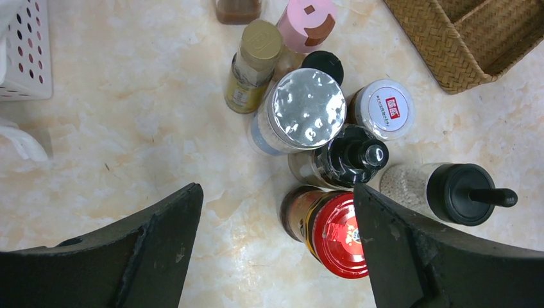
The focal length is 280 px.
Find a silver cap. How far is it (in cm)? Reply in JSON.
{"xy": [306, 101], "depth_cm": 19.6}
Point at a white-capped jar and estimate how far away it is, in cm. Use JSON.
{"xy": [380, 109], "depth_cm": 26.8}
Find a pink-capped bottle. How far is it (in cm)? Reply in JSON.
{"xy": [306, 22], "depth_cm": 24.6}
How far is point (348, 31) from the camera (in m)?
0.374
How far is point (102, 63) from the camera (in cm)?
30.8
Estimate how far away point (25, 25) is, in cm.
25.5
